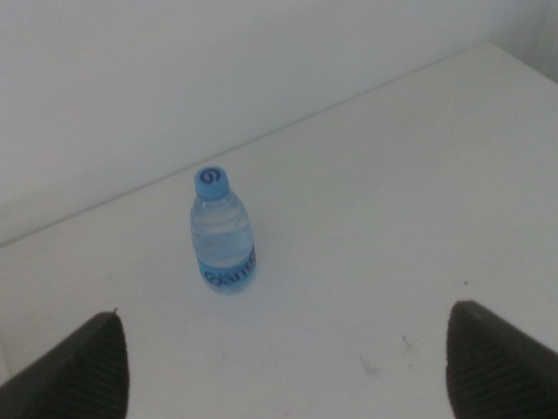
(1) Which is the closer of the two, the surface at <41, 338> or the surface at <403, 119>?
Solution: The surface at <41, 338>.
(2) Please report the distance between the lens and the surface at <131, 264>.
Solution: 0.644 meters.
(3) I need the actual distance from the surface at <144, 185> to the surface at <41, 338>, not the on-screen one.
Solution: 0.238 meters.
